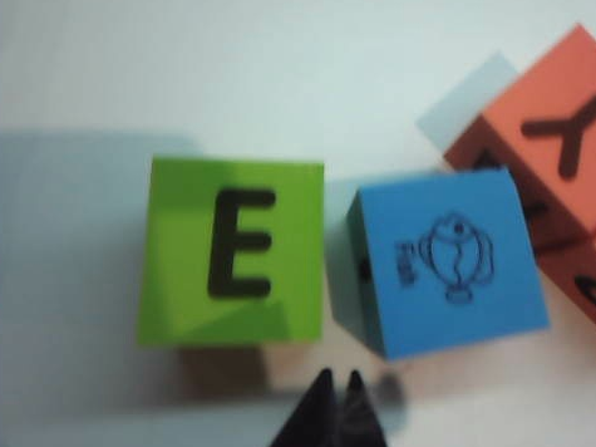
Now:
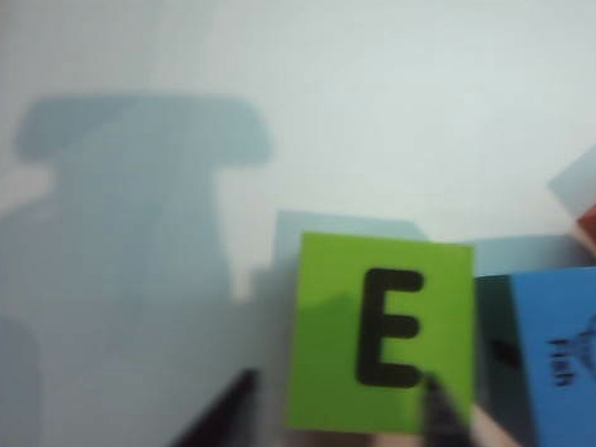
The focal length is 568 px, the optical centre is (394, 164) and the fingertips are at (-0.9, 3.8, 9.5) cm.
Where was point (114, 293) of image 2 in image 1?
out of view
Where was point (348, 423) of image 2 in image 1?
[202, 339]
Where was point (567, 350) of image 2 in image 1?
[411, 254]
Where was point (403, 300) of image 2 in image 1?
[255, 218]
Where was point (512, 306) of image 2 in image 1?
[362, 218]
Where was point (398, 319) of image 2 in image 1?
[251, 236]
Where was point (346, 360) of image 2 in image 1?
[199, 278]
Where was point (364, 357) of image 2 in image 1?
[215, 273]
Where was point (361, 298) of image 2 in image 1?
[214, 217]
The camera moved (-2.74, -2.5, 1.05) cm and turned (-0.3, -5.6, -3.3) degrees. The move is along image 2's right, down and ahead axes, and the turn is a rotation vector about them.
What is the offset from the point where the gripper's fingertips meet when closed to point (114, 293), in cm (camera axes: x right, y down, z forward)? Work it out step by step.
In image 1: out of view, so can't triangulate
Depth ≈ 20.0 cm
Right of the camera = (x - centre x) · depth / focal length = (114 - 394) · 20.0 / 568 = -9.9 cm
Down from the camera = (y - centre y) · depth / focal length = (293 - 164) · 20.0 / 568 = 4.5 cm
From the fingertips = (right, down, depth) - fingertips = (-9.9, 4.5, 20.0) - (-0.9, 3.8, 9.5) = (-9.0, 0.7, 10.5) cm
Would closing now pinch that exact spot? no
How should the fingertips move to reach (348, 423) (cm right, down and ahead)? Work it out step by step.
In image 1: (202, 339)
Lens distortion: small
With the camera's turn undone = (202, 339) rotated by (0.3, 5.6, 3.3) degrees = (253, 321)
Parallax in y = 321 - 423 = -102 px
Pixels from centre = 321 - 164 = 157 px
Depth = (focal length · move down - pixels from centre · move ahead) / parallax = (568 · (-2.5) - 157 · 1.05) / (-102) = (-1420 - 164.85) / (-102) = -1584.85 / (-102) = 15.5 cm
Right of the camera = (x - centre x) · depth / focal length = (348 - 394) · 15.5 / 568 = -1.3 cm
Down from the camera = (y - centre y) · depth / focal length = (423 - 164) · 15.5 / 568 = 7.1 cm
From the fingertips = (right, down, depth) - fingertips = (-1.3, 7.1, 15.5) - (-0.9, 3.8, 9.5) = (-0.4, 3.3, 6.0) cm
Would closing now pinch that exact spot? no
